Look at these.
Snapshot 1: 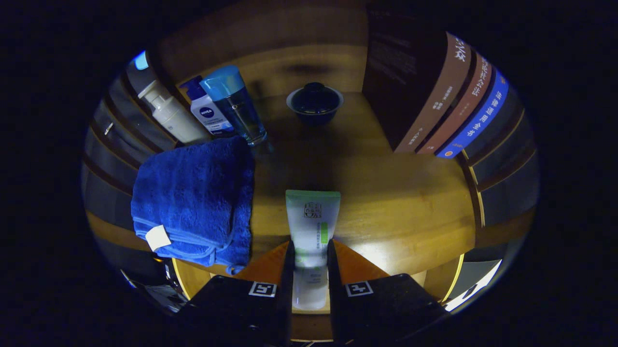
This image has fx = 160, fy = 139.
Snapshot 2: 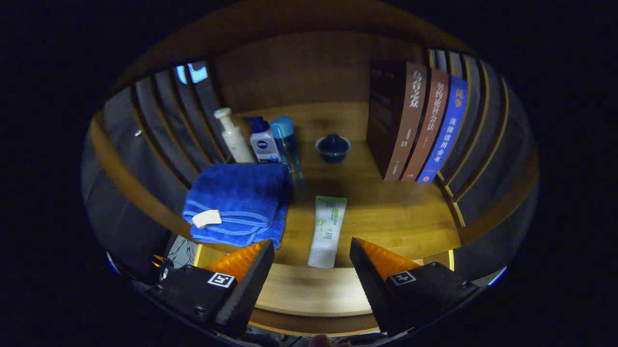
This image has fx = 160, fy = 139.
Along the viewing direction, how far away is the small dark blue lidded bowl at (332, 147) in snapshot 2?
32.0 centimeters
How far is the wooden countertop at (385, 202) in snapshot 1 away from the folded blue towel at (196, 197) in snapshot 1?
20.4 centimeters
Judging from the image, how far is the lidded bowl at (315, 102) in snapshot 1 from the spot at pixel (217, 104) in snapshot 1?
11.6 centimeters
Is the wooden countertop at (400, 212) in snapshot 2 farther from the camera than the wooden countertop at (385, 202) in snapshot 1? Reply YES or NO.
YES
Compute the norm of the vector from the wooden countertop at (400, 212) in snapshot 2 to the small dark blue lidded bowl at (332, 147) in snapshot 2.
19.8 centimeters
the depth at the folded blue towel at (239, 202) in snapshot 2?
21.9 centimeters
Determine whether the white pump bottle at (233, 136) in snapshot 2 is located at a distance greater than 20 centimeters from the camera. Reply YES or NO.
YES
